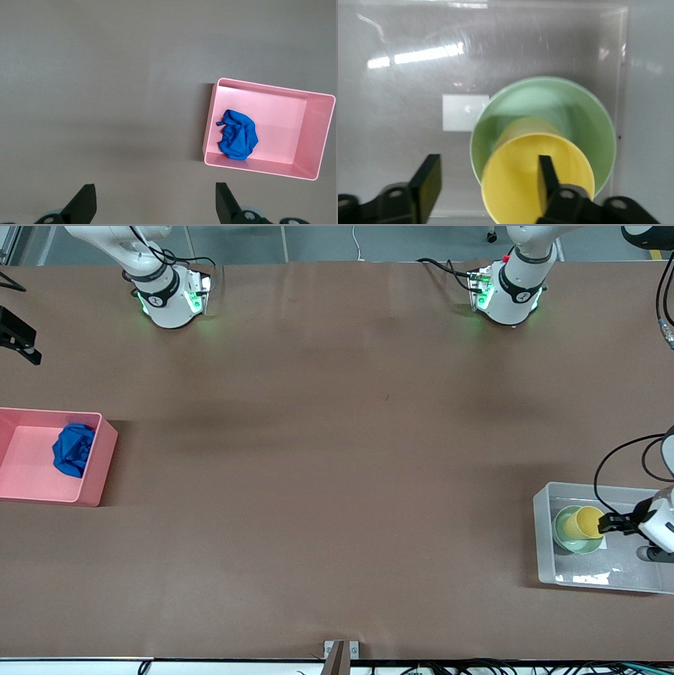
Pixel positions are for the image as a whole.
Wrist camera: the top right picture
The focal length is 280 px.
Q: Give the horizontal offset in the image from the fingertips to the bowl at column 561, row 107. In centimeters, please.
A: 6 cm to the right
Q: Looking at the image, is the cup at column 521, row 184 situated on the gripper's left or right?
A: Right
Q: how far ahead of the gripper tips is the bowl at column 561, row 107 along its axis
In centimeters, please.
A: 10 cm
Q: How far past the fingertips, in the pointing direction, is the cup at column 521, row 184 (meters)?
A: 0.07 m
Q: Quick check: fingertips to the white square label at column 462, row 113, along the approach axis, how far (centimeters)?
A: 11 cm
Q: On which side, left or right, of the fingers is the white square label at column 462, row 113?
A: Left
